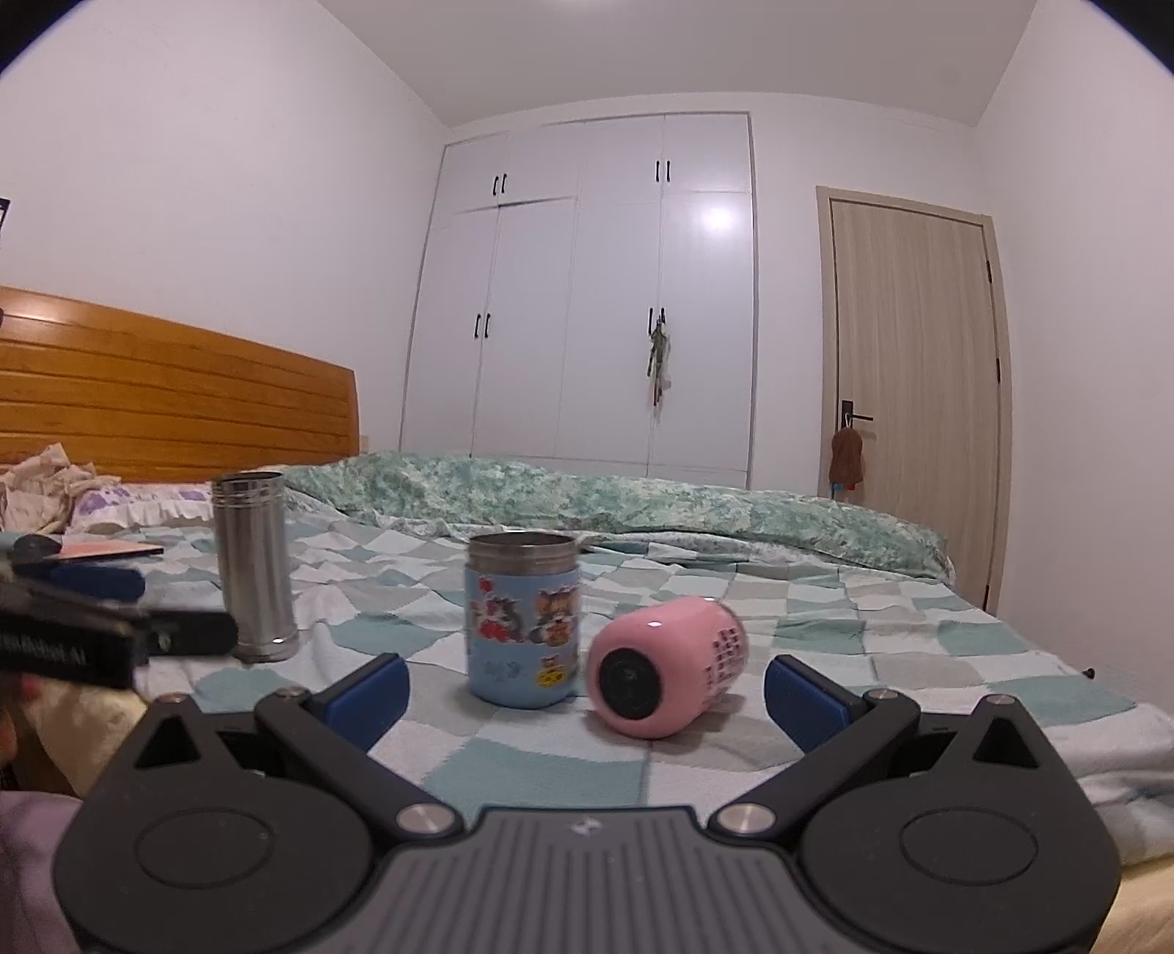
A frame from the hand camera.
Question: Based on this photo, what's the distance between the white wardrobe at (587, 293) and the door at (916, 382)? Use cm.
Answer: 157.6 centimeters

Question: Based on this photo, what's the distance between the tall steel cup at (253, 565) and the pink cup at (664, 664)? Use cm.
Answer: 31.6 centimeters

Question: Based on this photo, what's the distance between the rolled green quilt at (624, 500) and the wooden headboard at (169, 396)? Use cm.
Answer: 144.8 centimeters

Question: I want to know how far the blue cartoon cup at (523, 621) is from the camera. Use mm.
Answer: 356 millimeters

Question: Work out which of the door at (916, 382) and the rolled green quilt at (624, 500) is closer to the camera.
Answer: The rolled green quilt

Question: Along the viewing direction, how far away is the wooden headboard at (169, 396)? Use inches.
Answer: 51.6 inches

